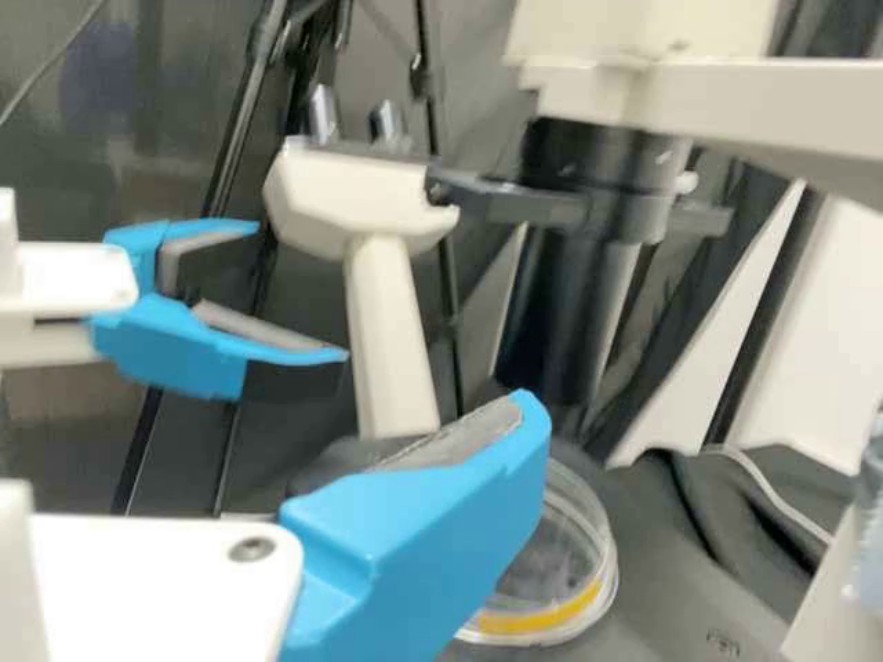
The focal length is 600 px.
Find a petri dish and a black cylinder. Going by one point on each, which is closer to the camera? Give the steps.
Petri dish: pixel (556, 589), depth ≈ 25.1 cm
Black cylinder: pixel (574, 275), depth ≈ 22.6 cm
Depths: 22.6 < 25.1
Closer to the camera: black cylinder
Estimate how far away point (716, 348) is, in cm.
109.6
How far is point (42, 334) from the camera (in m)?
0.28
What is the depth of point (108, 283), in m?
0.29
